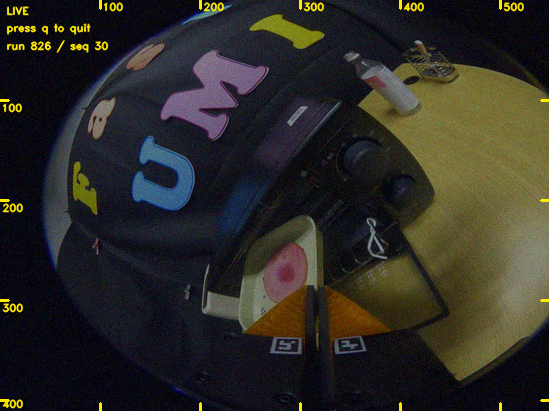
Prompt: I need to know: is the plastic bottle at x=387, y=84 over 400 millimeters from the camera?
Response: No

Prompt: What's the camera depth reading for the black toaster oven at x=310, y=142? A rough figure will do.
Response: Approximately 128 millimeters

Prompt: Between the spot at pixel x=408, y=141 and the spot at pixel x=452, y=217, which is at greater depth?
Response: The spot at pixel x=408, y=141

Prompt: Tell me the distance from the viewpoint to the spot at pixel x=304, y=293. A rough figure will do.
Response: Approximately 123 millimeters

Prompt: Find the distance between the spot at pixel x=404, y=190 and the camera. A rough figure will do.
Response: Approximately 141 millimeters

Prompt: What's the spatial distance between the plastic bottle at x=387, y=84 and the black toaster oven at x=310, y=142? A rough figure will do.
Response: Approximately 282 millimeters

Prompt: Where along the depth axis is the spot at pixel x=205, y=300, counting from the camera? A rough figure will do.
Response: Approximately 445 millimeters

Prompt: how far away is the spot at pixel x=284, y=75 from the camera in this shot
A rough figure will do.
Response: Approximately 516 millimeters

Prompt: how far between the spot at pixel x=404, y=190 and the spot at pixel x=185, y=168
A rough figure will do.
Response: Approximately 744 millimeters

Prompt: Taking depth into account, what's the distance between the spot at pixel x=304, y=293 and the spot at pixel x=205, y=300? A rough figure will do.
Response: Approximately 457 millimeters

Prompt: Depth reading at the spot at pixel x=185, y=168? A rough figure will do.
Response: Approximately 685 millimeters

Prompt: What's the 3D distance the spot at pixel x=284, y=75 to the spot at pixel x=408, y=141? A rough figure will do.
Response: Approximately 522 millimeters

